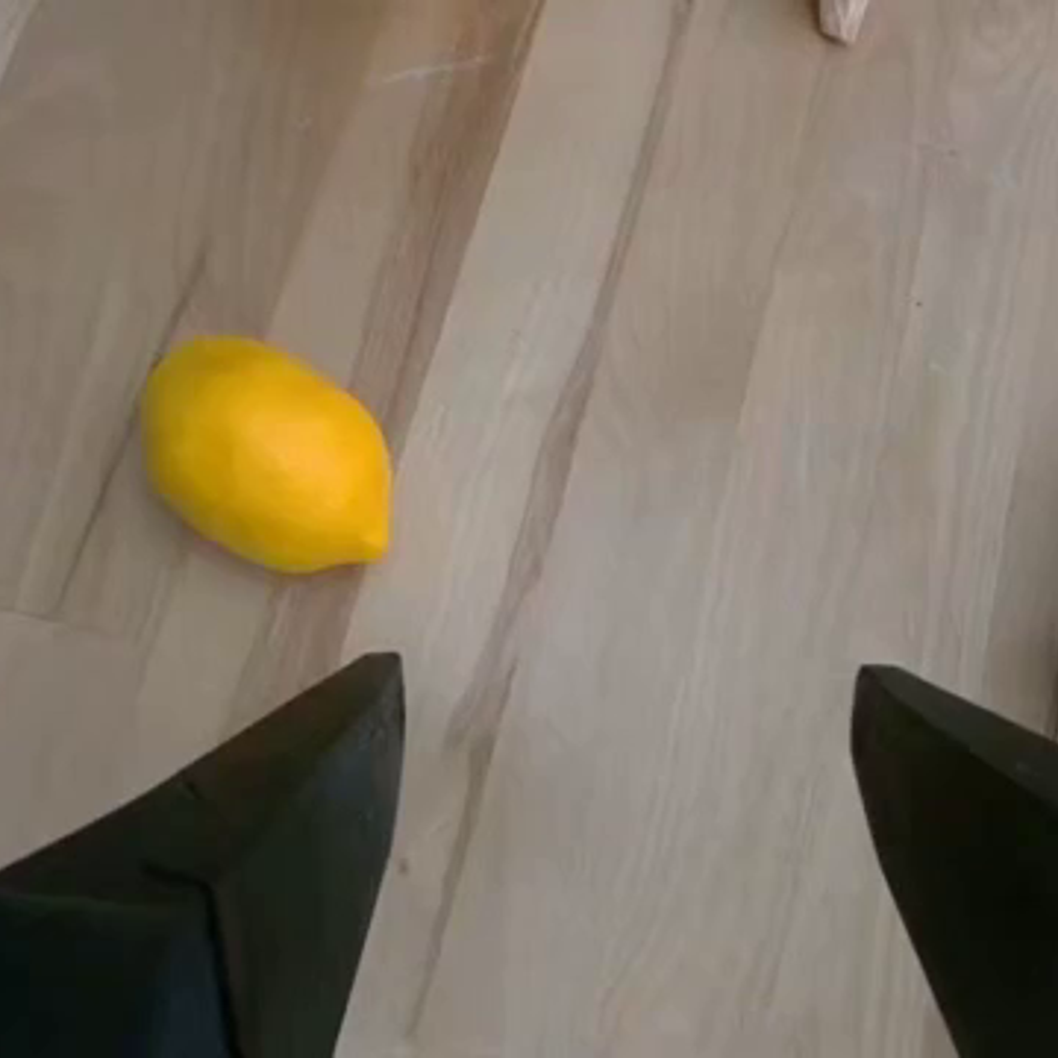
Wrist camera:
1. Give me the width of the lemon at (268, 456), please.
64 mm
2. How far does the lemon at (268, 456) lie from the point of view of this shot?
219 mm
